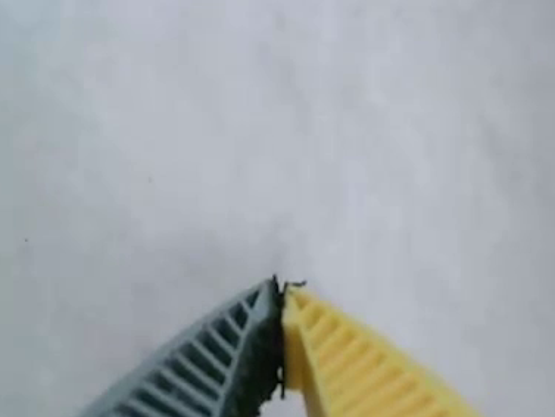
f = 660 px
Estimate how far from the lens point 277,36 is. -> 19.6 cm
Tell me if point 208,196 is nearer to the camera than 40 cm. (Y/N) -> Y
Determine whether point 538,183 is positioned at a distance of less than 30 cm from the camera. (Y/N) -> Y
how far away is point 6,407 from the camera in this shot -> 18.9 cm
Which of point 149,180 and point 458,349 is at the greater distance from the camera? -> point 149,180
What's the camera depth reading for point 174,72? -> 20.1 cm
